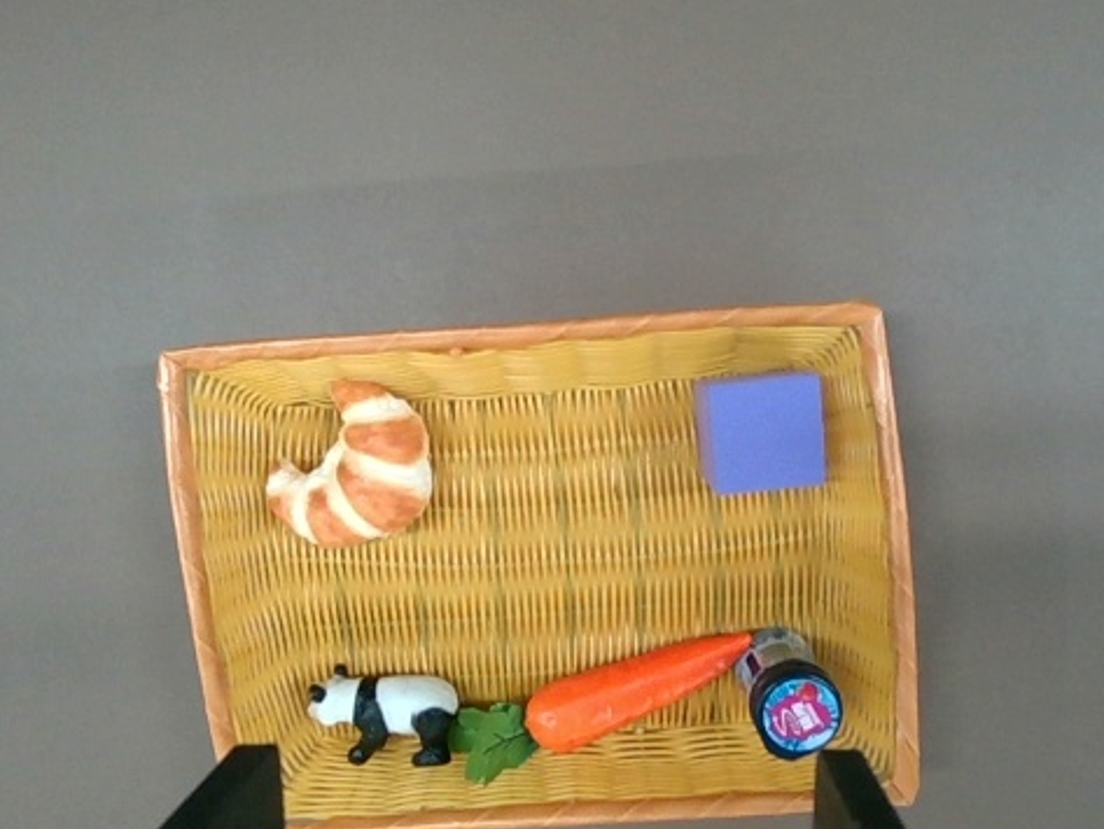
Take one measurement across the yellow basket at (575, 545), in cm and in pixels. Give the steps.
Real size ≈ 39.5 cm
Edges: (189, 601), (906, 550)
Size in pixels = √((906 - 189)² + (601 - 550)²) = 719 px
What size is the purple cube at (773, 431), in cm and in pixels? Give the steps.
Real size ≈ 6.7 cm
Edges: (698, 439), (821, 427)
Size in pixels = √((821 - 698)² + (439 - 427)²) = 124 px
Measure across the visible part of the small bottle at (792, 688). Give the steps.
Real size ≈ 4.4 cm
Edges: (750, 706), (828, 675)
Size in pixels = √((828 - 750)² + (706 - 675)²) = 84 px
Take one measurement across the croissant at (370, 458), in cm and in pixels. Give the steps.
Real size ≈ 9.6 cm
Edges: (312, 541), (409, 404)
Size in pixels = √((409 - 312)² + (541 - 404)²) = 168 px
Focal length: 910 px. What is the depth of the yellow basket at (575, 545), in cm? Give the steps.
Distance = focal length · real size / size in pixels = 910 · 39.5 / 719 = 50.0 cm
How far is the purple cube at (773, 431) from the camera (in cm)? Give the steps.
Distance = focal length · real size / size in pixels = 910 · 6.7 / 124 = 49.2 cm
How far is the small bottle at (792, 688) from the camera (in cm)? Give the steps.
Distance = focal length · real size / size in pixels = 910 · 4.4 / 84 = 47.7 cm
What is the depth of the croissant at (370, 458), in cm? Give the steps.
Distance = focal length · real size / size in pixels = 910 · 9.6 / 168 = 52.0 cm
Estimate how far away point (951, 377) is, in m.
0.550
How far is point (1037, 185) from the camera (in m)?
0.539
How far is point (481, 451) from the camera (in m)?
0.549
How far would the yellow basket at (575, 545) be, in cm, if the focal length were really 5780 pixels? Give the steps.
Distance = focal length · real size / size in pixels = 5780 · 39.5 / 719 = 317.5 cm
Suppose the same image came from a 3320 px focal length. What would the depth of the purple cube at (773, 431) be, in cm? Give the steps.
Distance = focal length · real size / size in pixels = 3320 · 6.7 / 124 = 179.4 cm
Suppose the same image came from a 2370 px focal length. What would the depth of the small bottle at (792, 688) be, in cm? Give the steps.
Distance = focal length · real size / size in pixels = 2370 · 4.4 / 84 = 124.1 cm
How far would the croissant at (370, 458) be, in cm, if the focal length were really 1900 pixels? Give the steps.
Distance = focal length · real size / size in pixels = 1900 · 9.6 / 168 = 108.6 cm
